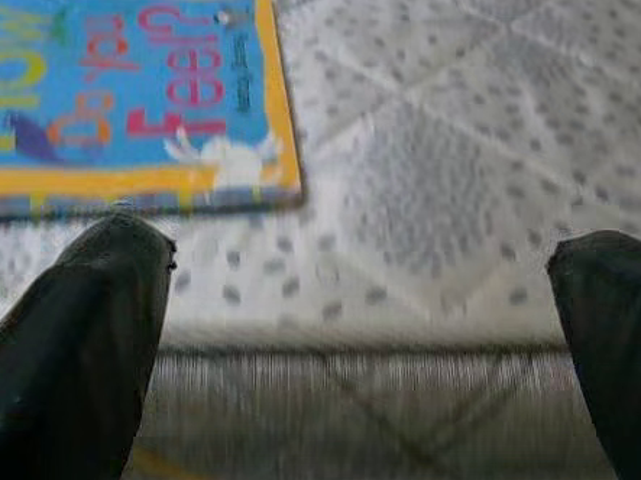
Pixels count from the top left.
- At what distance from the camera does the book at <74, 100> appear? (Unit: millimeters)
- 276mm from the camera.
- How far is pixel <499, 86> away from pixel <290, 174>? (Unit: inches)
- My estimate is 5.3in.
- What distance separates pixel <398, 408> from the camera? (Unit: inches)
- Estimated at 8.4in.
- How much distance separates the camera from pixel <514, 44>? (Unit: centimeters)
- I'd estimate 34.4cm.
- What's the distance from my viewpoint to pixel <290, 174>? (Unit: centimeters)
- The depth is 25.9cm.
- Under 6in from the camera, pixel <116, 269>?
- Yes
